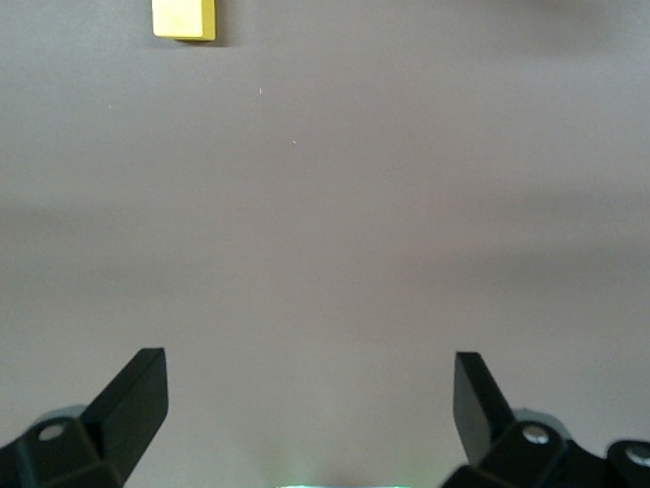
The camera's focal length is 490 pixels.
how far should the hand go to the side and up or down to be in front of the yellow block
Roughly is fine. 148 millimeters left and 197 millimeters up should do it.
How far forward is the yellow block, measured from the fingertips along where the gripper points? Roughly is fine. 341 millimeters.
